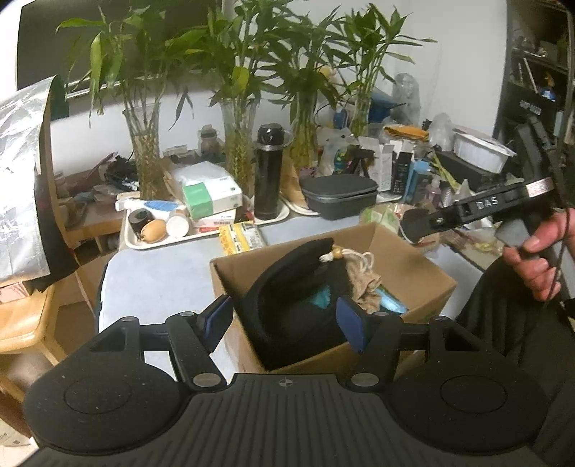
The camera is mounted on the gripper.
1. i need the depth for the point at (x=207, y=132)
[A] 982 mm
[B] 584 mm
A
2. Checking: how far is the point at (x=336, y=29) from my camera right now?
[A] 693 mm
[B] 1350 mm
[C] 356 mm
A
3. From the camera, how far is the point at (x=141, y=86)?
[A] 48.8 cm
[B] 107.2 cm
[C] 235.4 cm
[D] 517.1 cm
A
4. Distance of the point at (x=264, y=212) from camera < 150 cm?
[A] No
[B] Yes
B
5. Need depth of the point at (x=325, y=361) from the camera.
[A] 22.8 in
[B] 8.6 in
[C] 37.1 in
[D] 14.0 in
B
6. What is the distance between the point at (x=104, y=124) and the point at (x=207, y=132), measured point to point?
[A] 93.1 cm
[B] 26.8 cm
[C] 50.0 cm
C
